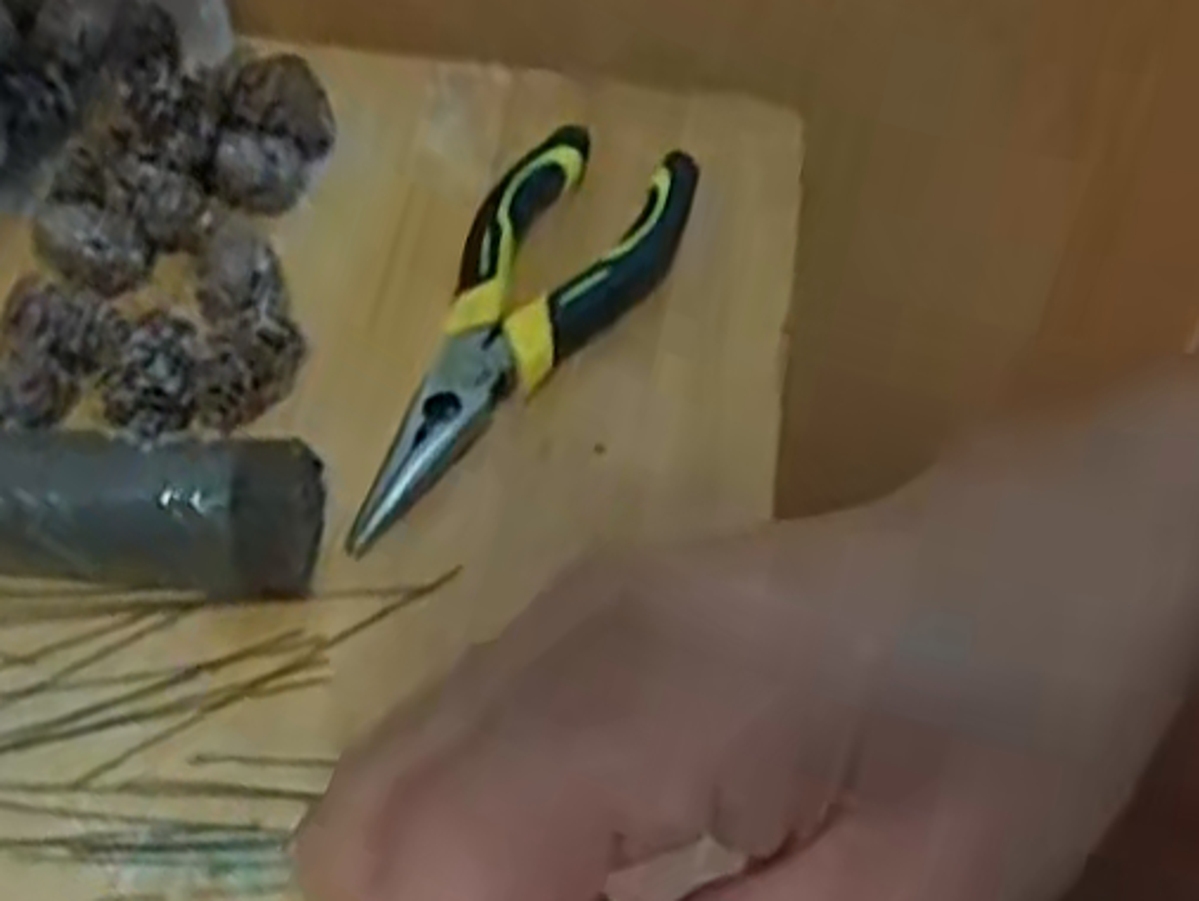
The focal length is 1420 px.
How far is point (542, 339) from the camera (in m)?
0.372
